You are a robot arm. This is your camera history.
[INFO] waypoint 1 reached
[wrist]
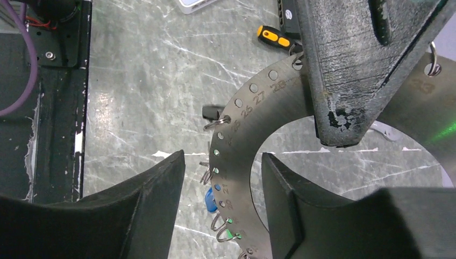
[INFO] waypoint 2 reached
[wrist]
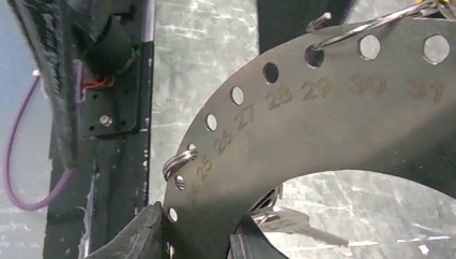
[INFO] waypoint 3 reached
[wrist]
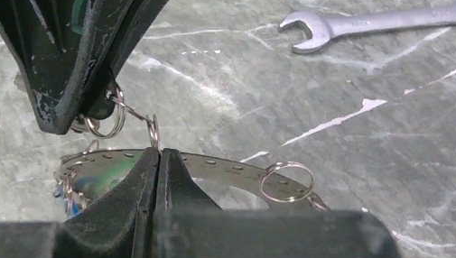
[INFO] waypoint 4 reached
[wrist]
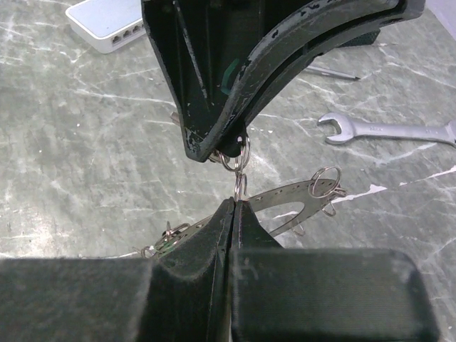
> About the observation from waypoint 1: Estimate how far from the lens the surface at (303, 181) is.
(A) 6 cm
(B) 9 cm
B
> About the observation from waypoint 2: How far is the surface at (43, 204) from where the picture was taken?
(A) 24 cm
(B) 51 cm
B
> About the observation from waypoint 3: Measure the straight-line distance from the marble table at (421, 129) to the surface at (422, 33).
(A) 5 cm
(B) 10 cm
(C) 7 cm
B
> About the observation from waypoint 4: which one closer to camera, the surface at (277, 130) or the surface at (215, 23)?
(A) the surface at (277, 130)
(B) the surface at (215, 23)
B
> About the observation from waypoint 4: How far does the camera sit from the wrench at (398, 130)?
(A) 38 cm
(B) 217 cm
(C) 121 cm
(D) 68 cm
A
